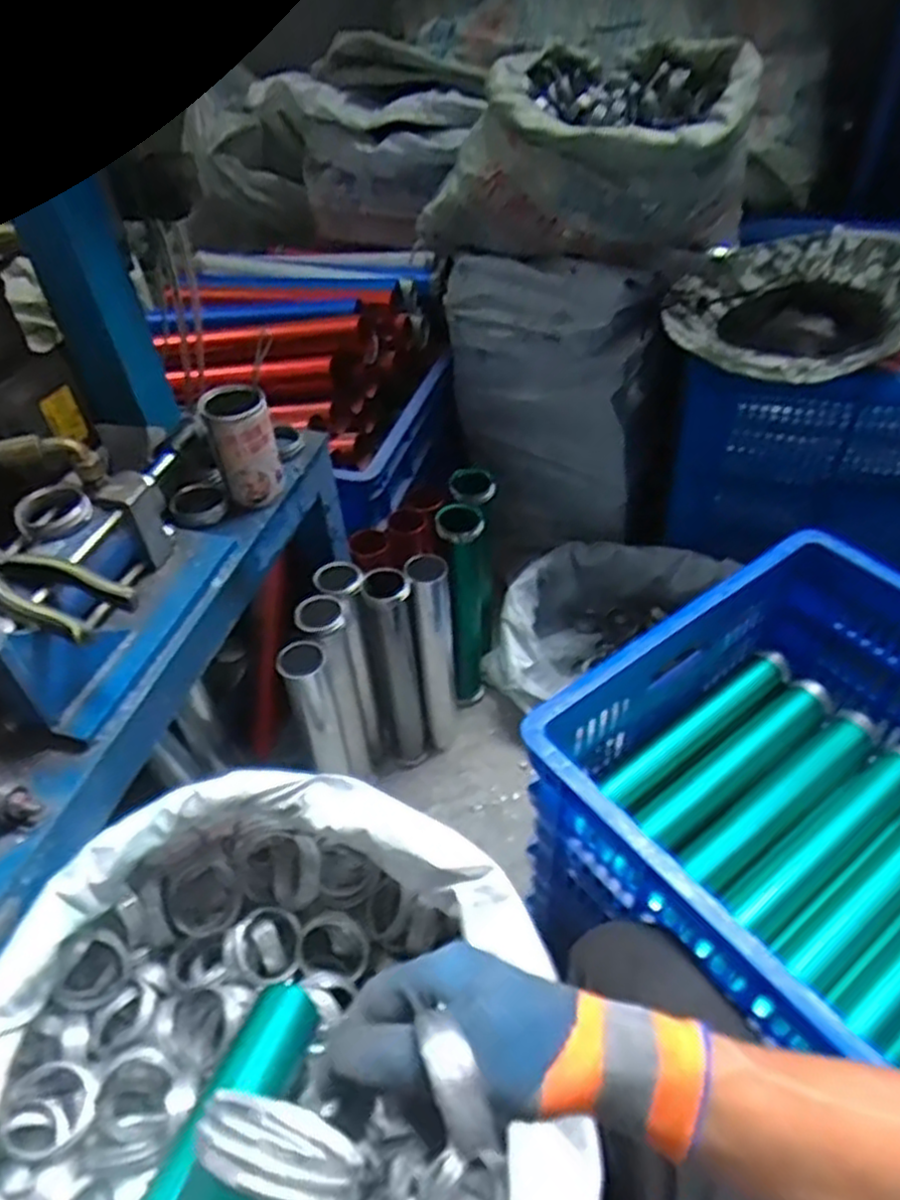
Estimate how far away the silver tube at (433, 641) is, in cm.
104.7
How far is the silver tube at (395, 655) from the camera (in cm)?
103.9
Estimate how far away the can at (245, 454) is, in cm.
78.9
